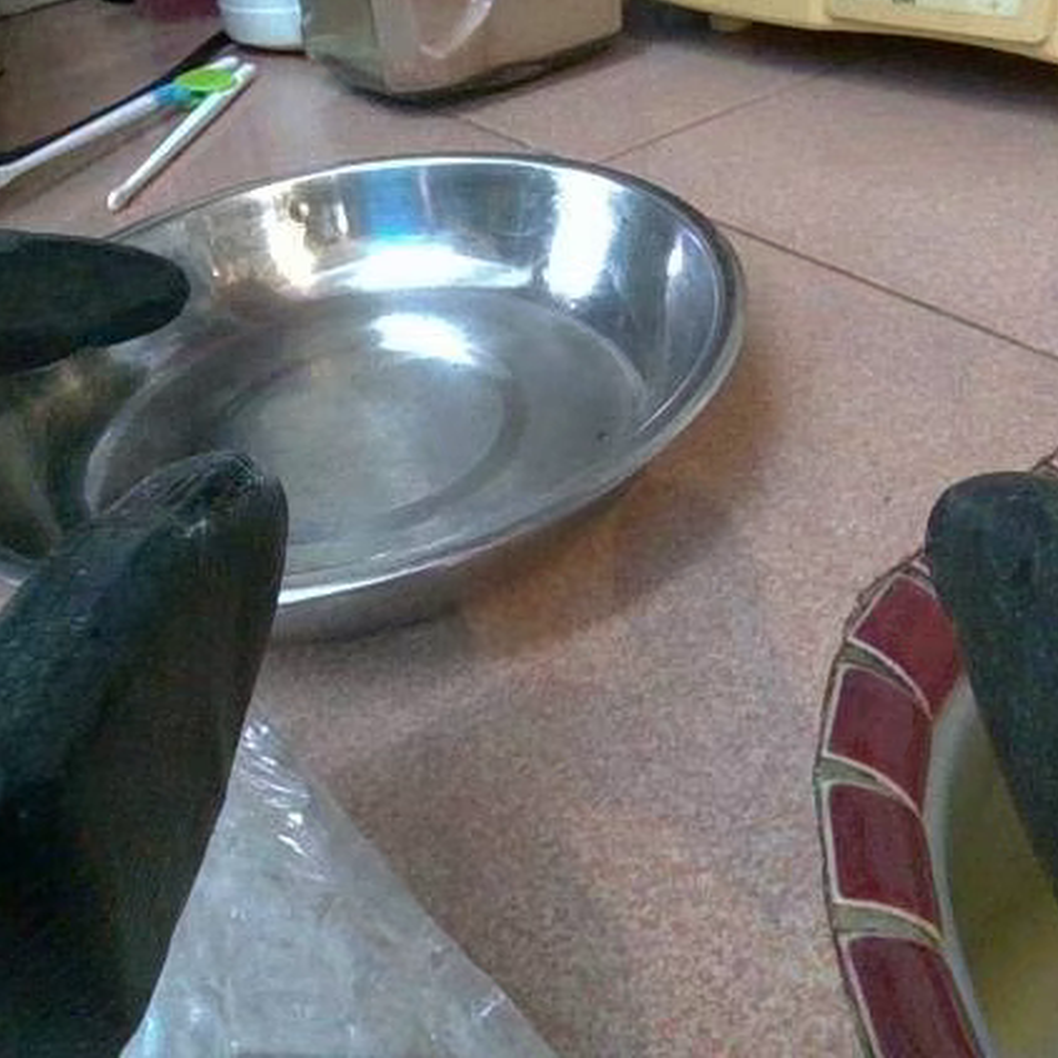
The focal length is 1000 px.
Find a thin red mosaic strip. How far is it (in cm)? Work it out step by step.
Pixel: (876, 730)
Endpoints: (832, 722), (929, 746)
Apparent size = sqrt((929 - 832)^2 + (746 - 722)^2) = 100 px
Physical size: about 1.5 cm
Distance from the camera = focal length * physical size / apparent size = 1000 * 1.5 / 100 = 15.0 cm
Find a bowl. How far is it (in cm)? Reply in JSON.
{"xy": [452, 344], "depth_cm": 24.3}
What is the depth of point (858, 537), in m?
0.176
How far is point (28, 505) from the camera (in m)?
0.197
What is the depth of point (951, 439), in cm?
19.3
